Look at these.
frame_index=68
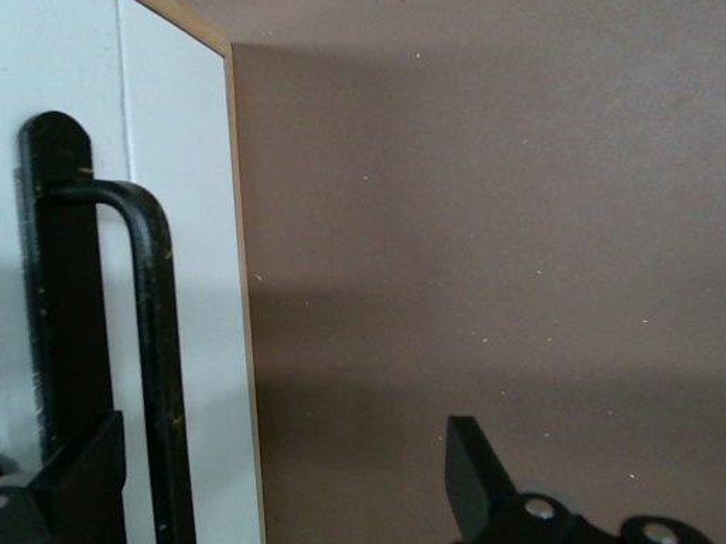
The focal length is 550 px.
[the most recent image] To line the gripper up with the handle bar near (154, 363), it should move 36 mm left and 28 mm up.
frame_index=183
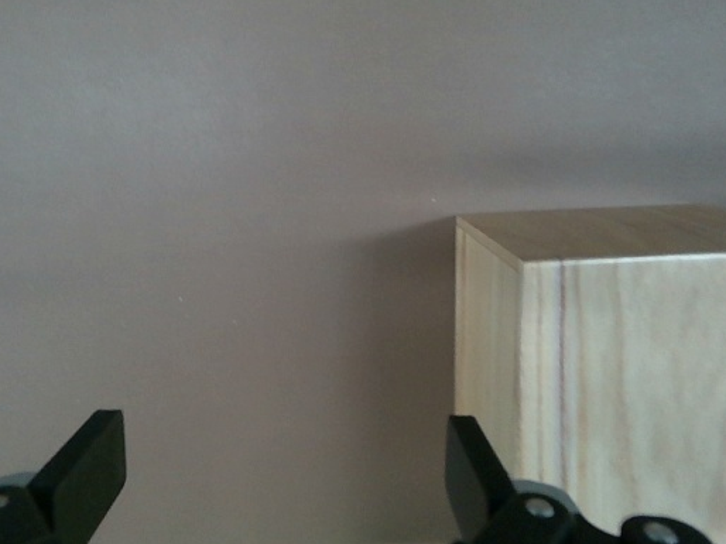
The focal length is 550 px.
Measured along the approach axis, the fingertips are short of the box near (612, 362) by 233 mm.
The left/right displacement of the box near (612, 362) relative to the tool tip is 224 mm right.
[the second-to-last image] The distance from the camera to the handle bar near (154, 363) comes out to 154 mm.
